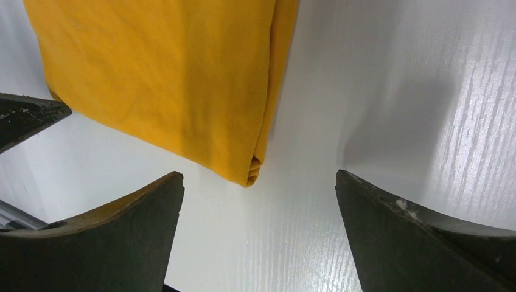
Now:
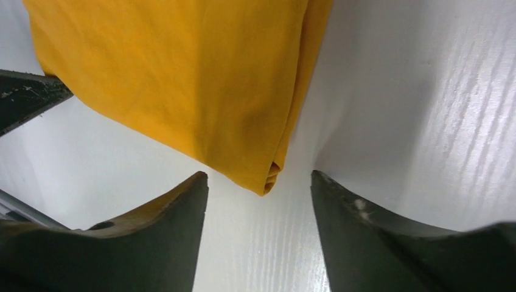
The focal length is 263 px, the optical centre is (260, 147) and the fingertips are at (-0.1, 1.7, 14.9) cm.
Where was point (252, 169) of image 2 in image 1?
[236, 163]
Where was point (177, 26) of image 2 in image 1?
[167, 42]
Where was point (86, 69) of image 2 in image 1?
[89, 84]
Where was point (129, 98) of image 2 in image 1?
[127, 106]
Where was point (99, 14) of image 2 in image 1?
[99, 34]
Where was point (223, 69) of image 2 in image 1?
[207, 76]
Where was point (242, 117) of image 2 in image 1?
[224, 118]
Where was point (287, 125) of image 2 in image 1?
[264, 122]
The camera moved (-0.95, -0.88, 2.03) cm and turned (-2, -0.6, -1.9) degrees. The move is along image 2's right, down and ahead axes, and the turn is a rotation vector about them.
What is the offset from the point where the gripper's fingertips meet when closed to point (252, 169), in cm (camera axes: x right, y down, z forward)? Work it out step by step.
Match in image 1: (236, 163)
Lens distortion: small
Without the rotation = (236, 163) rotated by (2, 0.6, 1.9) degrees = (238, 153)
Disparity in y = 153 - 169 = -16 px
Pixels from centre = 153 - 147 = 6 px
Depth = (focal length * move down - pixels from centre * move ahead) / disparity = (263 * (-0.88) - 6 * 2.03) / (-16) = (-231.44 - 12.18) / (-16) = -243.62 / (-16) = 15.2 cm
Right of the camera = (x - centre x) * depth / focal length = (252 - 260) * 15.2 / 263 = -0.5 cm
Down from the camera = (y - centre y) * depth / focal length = (169 - 147) * 15.2 / 263 = 1.3 cm
From the fingertips = (right, down, depth) - fingertips = (-0.5, 1.3, 15.2) - (-0.1, 1.7, 14.9) = (-0.4, -0.4, 0.3) cm
Would the fingertips close on that exact spot? yes
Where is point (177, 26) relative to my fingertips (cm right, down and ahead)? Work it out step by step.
Match in image 1: (167, 42)
Lens distortion: small
Without the rotation = (167, 42) rotated by (2, 0.6, 1.9) degrees = (172, 29)
Disparity in x = 172 - 177 = -5 px, too small to triangulate
Depth by eye: about 14.7 cm
Right of the camera = (x - centre x) * depth / focal length = (177 - 260) * 14.7 / 263 = -4.6 cm
Down from the camera = (y - centre y) * depth / focal length = (26 - 147) * 14.7 / 263 = -6.8 cm
From the fingertips = (right, down, depth) - fingertips = (-4.6, -6.8, 14.7) - (-0.1, 1.7, 14.9) = (-4.5, -8.5, -0.2) cm
Would the fingertips close on that exact spot? no
